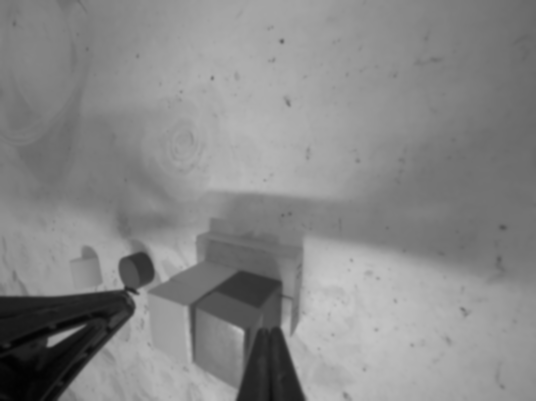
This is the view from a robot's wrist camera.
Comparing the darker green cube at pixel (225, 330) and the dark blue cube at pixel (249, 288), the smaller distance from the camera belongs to the darker green cube.
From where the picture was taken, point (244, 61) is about 14 cm away.
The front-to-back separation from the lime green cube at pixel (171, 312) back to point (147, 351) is 12 cm.
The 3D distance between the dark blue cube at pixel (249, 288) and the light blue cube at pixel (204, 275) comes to 3 cm.
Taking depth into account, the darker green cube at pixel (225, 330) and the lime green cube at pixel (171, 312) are 3 cm apart.
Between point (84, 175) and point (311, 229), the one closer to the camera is point (311, 229).
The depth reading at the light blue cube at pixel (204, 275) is 13 cm.
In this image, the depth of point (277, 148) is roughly 14 cm.
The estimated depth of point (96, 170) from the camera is 23 cm.
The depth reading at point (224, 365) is 10 cm.
